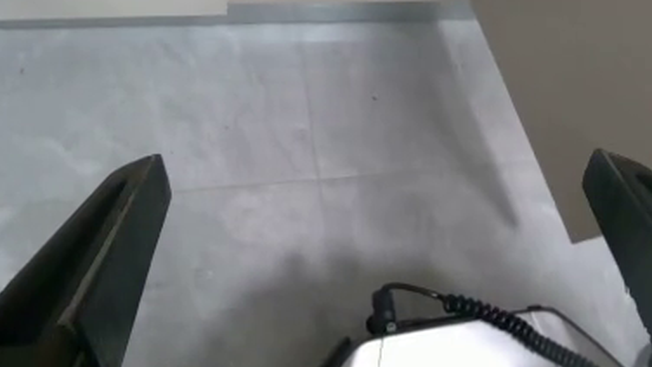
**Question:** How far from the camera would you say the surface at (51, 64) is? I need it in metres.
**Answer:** 0.828

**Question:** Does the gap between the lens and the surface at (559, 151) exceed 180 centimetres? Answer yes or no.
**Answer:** No

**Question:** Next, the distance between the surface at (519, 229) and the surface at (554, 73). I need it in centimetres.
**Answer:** 27.7

